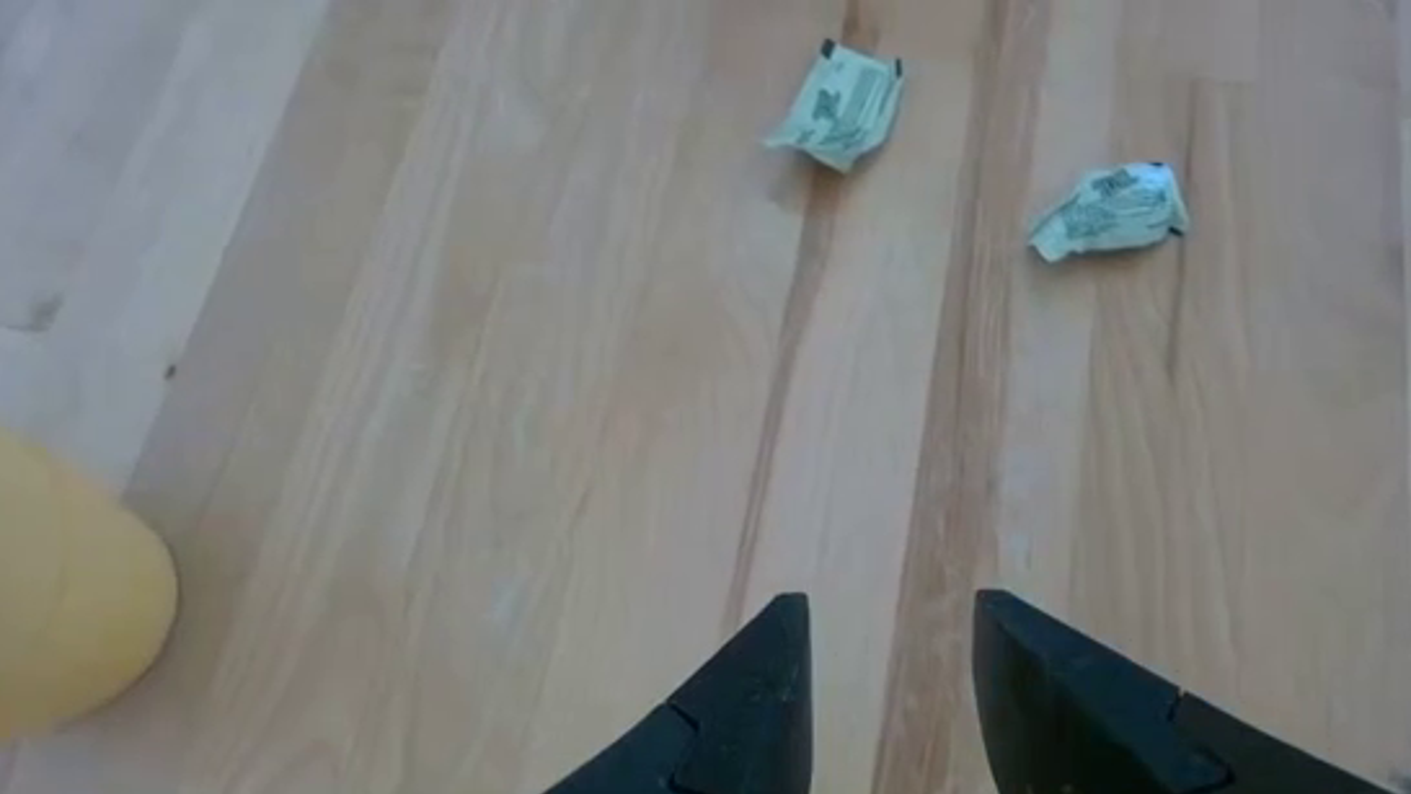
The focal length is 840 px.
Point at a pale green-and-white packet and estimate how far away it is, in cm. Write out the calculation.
Pixel: (838, 125)
Edges: (800, 91), (890, 123)
Span in pixels = sqrt((890 - 800)**2 + (123 - 91)**2) = 96 px
True span ~ 3.2 cm
Depth = focal length * true span / span in pixels = 840 * 3.2 / 96 = 28.0 cm
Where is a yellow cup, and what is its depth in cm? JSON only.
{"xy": [73, 567], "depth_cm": 19.6}
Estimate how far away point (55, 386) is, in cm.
26.0
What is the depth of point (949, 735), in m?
0.225
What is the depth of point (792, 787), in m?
0.082
